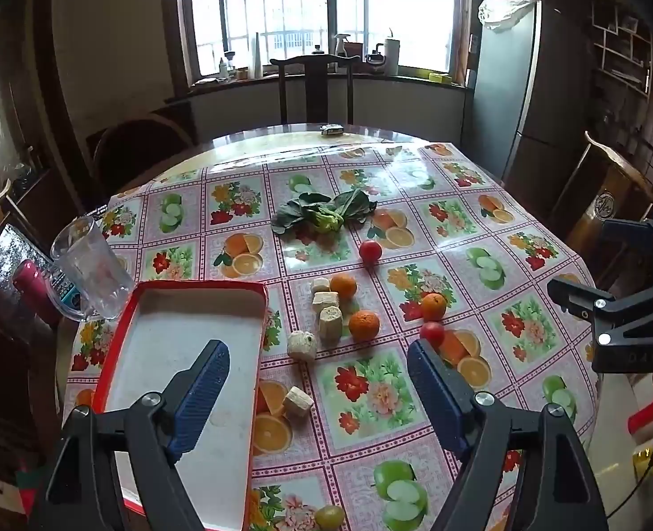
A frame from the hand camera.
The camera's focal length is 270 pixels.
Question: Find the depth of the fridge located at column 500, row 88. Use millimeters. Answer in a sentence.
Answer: The camera is 1102 mm from the fridge located at column 500, row 88.

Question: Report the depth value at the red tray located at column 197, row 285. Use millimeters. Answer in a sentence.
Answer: The red tray located at column 197, row 285 sits about 342 mm away.

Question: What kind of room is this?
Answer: a kitchen or dining area

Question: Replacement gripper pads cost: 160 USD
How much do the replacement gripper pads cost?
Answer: 160 USD

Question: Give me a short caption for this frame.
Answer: Black robot grippers reach over a kitchen table set with a tray, a mug and scattered food.

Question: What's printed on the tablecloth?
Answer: It has a grid of squares with flowers and fruit printed in them.

